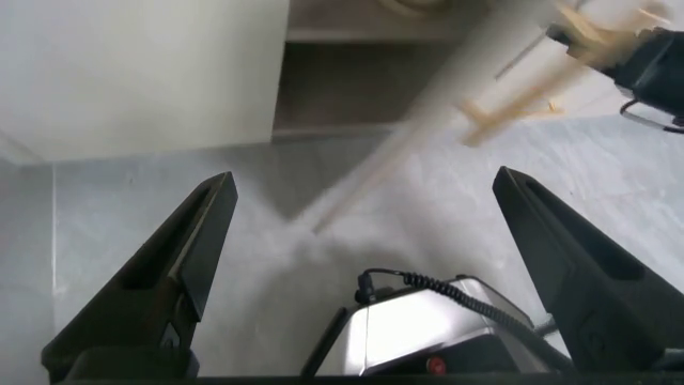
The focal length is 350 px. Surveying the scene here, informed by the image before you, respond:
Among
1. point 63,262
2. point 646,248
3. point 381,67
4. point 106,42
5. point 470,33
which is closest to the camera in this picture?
point 106,42

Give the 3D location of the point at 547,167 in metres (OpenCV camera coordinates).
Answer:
(0.645, -0.089, 1.056)

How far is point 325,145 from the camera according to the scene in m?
0.86

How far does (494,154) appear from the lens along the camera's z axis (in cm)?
100.8

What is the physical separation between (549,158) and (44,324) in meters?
1.30

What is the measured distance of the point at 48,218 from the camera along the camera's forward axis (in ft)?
2.13

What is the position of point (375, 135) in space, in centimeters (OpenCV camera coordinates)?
(9.9, -15.9, 90.9)

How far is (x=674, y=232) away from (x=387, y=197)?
103.4 cm

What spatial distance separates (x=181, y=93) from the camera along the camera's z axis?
49.3 centimetres

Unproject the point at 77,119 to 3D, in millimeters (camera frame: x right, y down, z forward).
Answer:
(-372, -111, 497)

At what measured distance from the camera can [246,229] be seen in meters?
0.76

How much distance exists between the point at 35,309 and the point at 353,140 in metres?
0.71

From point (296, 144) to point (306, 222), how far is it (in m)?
0.19

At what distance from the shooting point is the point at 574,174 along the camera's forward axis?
1079mm

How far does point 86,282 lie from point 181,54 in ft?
1.64

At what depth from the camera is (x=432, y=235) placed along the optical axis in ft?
2.84

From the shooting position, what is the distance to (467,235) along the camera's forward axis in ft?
2.91

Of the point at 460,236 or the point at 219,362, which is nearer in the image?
the point at 219,362

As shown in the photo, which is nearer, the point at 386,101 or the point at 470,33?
the point at 470,33

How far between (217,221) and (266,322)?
2.107ft

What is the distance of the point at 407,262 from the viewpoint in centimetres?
82.7

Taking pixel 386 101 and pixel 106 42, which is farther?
pixel 386 101

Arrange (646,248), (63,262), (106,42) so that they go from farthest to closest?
(646,248), (63,262), (106,42)
